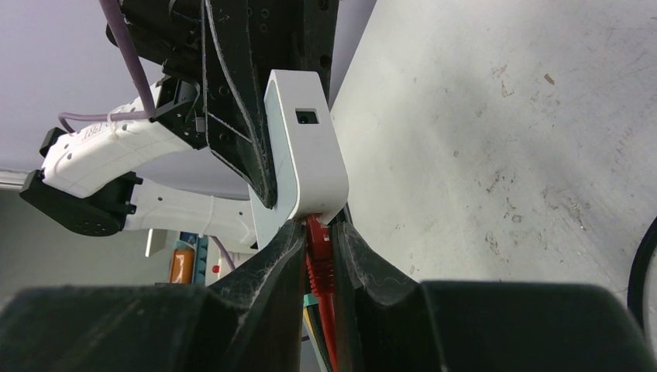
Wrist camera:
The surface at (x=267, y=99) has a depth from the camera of 6.6 in.
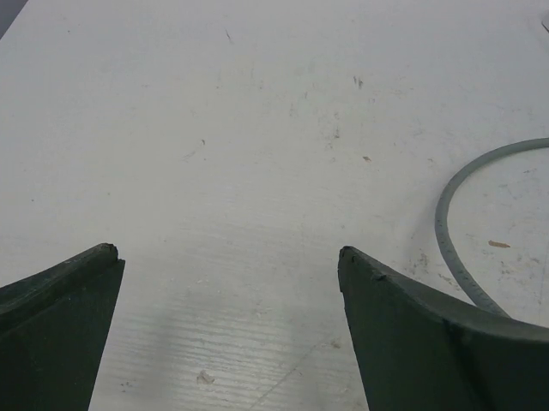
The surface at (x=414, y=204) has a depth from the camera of 9.9 in.
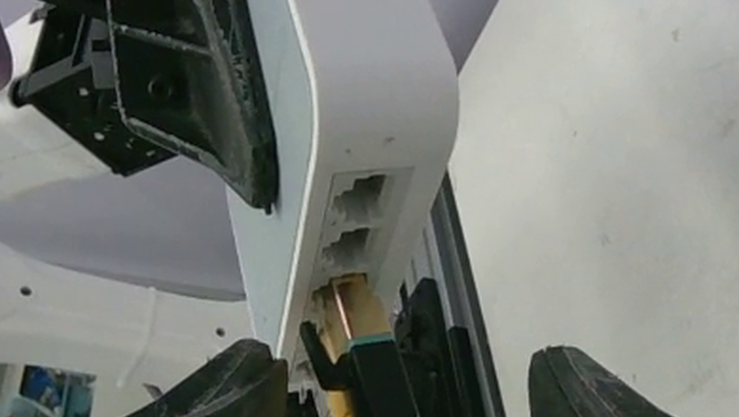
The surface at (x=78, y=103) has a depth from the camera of 13.1 in.
